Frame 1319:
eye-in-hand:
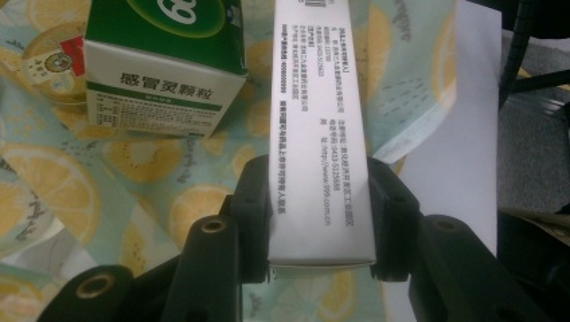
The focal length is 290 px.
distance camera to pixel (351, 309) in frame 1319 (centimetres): 18.4
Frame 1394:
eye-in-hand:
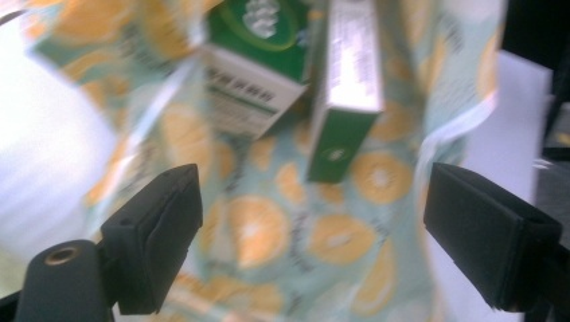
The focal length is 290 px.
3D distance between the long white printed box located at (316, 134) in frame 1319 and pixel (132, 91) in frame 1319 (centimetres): 12.5
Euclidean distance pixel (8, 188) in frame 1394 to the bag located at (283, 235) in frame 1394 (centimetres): 19.4
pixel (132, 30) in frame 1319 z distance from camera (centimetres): 13.5
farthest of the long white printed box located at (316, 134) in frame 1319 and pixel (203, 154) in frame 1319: pixel (203, 154) in frame 1319
